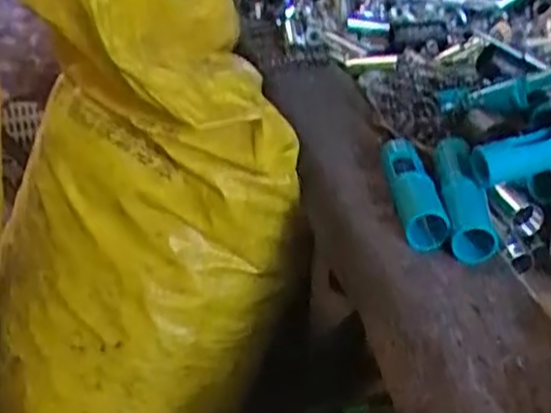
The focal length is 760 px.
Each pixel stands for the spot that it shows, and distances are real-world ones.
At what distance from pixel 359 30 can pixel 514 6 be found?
20.6 cm

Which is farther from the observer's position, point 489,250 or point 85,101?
point 85,101

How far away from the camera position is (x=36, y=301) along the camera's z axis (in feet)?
2.460

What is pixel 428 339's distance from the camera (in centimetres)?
44.7

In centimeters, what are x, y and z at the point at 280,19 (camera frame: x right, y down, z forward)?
(0.6, -20.4, 83.4)

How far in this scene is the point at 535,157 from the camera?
0.527m

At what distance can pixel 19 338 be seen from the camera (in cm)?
77.4

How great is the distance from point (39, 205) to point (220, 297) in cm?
21.2

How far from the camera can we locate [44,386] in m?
0.757

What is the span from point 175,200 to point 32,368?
0.855 ft

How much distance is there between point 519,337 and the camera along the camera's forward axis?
43.7 centimetres

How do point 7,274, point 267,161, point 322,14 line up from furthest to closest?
point 322,14
point 7,274
point 267,161

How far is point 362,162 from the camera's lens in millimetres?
714

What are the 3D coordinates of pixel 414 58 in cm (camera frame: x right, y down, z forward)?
(14.7, -15.6, 80.1)

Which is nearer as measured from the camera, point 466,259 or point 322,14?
point 466,259

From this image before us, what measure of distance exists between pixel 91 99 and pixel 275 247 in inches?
8.37

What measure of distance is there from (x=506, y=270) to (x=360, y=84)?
0.335 m

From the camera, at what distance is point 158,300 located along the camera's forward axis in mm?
690

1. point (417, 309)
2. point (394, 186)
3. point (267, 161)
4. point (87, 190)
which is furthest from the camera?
point (87, 190)

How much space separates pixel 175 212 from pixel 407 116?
0.733 ft

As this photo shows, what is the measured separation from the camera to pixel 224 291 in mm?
682

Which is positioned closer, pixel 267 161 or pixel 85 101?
pixel 267 161

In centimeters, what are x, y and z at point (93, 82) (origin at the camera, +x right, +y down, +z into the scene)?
(-15.2, -10.4, 64.4)
